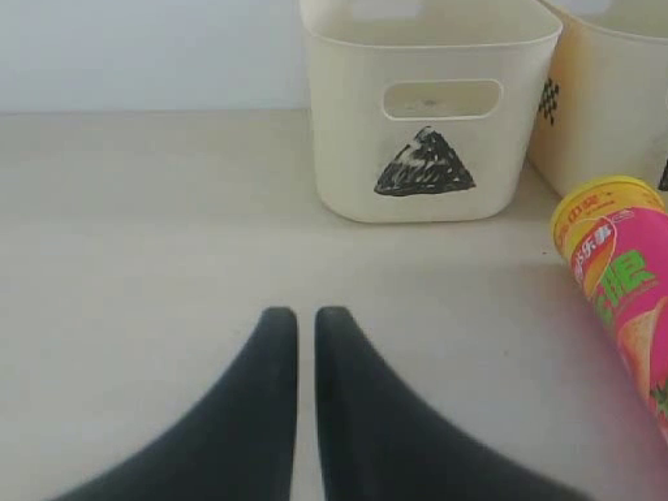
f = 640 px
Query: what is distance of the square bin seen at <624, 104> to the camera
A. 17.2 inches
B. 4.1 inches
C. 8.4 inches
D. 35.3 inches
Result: A
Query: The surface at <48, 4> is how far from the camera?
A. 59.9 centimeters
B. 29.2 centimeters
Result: A
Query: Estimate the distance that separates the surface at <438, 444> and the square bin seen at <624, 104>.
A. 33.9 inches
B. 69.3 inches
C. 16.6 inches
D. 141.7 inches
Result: C
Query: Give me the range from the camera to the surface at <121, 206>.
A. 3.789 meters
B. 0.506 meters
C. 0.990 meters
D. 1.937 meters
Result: B
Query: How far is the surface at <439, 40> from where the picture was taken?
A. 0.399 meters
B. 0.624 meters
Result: B
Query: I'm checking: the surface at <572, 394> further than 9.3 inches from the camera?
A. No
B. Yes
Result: B
